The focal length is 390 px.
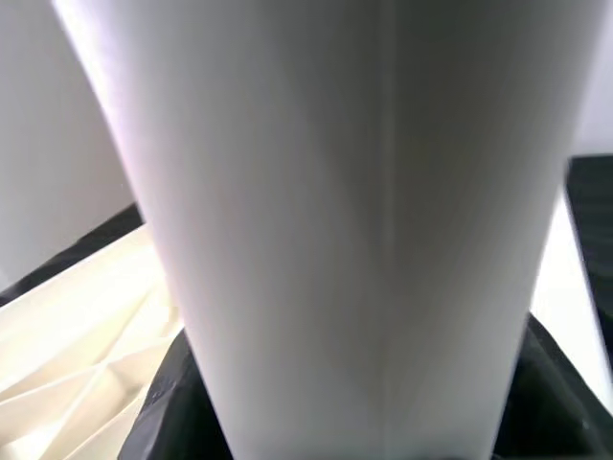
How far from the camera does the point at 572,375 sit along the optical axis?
60 millimetres

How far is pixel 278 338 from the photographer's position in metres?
0.052

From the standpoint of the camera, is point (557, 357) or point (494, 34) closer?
point (494, 34)

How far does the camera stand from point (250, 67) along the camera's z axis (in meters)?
0.038

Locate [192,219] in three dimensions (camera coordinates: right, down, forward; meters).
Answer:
(-0.014, 0.000, 0.048)

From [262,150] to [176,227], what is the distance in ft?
0.054

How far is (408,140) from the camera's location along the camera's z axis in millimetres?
40

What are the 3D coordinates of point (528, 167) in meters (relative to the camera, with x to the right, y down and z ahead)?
(0.026, -0.007, 0.045)

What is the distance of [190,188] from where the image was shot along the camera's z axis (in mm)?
45

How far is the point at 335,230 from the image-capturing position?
0.044 m

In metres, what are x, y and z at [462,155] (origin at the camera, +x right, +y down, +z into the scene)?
(0.017, -0.007, 0.041)

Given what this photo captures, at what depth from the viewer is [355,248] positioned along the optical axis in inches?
1.77

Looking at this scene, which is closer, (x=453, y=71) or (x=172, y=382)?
(x=453, y=71)

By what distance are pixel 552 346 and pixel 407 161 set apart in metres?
0.046

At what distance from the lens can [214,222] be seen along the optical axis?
47 millimetres

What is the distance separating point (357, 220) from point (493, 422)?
4.5cm

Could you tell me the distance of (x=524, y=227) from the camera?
0.160 ft

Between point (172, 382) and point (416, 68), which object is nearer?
point (416, 68)

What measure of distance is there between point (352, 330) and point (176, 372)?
30 millimetres

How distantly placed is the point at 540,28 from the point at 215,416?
67 millimetres

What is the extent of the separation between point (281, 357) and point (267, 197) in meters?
0.024
